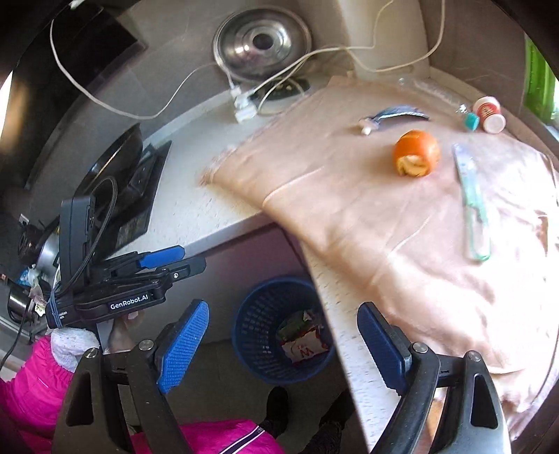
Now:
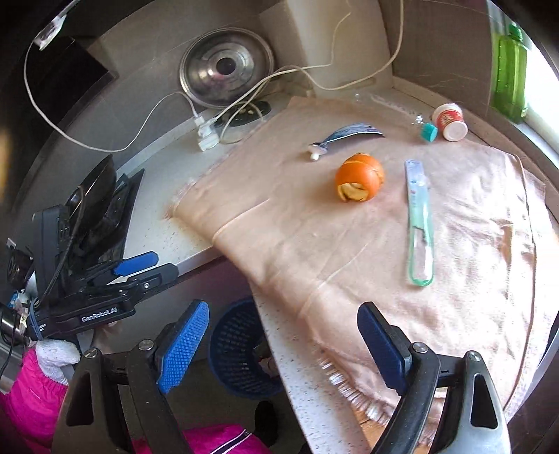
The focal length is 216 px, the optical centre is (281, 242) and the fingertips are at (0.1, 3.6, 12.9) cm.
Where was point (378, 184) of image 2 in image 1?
[434, 161]
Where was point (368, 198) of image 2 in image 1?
[425, 174]
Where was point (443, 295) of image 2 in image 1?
[498, 272]
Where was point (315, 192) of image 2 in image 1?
[371, 164]
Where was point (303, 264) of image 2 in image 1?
[369, 232]
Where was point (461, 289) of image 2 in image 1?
[511, 269]
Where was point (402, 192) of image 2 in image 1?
[454, 173]
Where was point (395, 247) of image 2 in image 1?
[455, 223]
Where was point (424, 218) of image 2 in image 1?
[478, 199]
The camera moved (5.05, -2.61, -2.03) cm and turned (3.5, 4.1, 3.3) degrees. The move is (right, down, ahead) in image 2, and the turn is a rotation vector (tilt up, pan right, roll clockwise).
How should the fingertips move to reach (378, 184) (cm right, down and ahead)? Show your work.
Same point in image 1: (434, 161)
Lens distortion: too large to triangulate
Estimated depth ≈ 24.4 cm
Right of the camera ≈ 12.1 cm
Down from the camera ≈ -7.2 cm
Offset = (right, down, depth) − fingertips = (12.1, -7.2, 24.4) − (0.1, 3.6, 12.9) = (12.0, -10.8, 11.5) cm
Between the fingers? no
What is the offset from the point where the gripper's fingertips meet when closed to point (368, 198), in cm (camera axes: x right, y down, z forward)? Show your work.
Same point in image 1: (425, 174)
Lens distortion: too large to triangulate
Estimated depth ≈ 25.1 cm
Right of the camera ≈ 10.9 cm
Down from the camera ≈ -5.5 cm
Offset = (right, down, depth) − fingertips = (10.9, -5.5, 25.1) − (0.1, 3.6, 12.9) = (10.8, -9.1, 12.2) cm
Between the fingers? no
